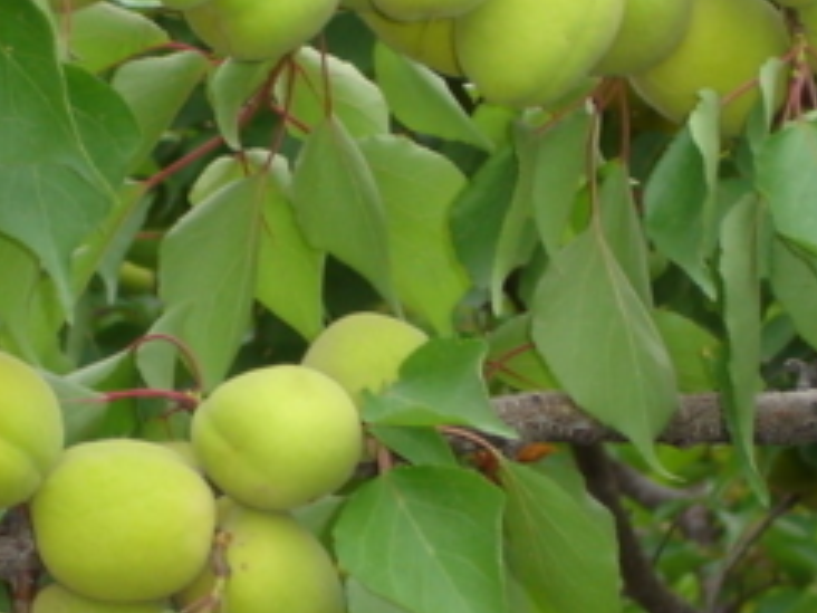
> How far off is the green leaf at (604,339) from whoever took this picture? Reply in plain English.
75.7 cm or so.
